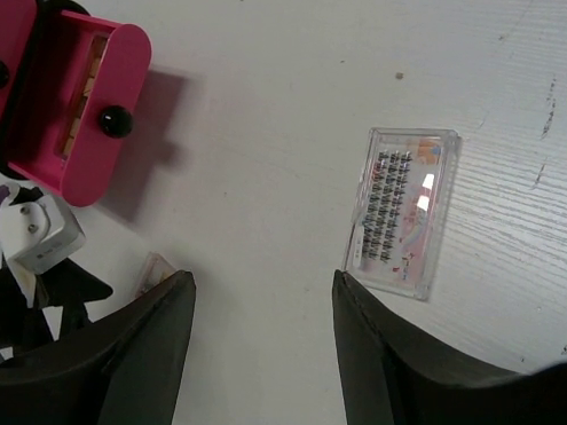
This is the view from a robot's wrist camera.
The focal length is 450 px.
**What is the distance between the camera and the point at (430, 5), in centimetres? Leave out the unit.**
34.6

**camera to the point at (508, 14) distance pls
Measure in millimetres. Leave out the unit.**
311

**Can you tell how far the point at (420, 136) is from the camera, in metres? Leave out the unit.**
0.330

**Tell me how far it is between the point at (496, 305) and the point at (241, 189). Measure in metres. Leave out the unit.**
0.237

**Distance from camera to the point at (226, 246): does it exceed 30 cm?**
Yep.

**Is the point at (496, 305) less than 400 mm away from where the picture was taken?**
Yep.

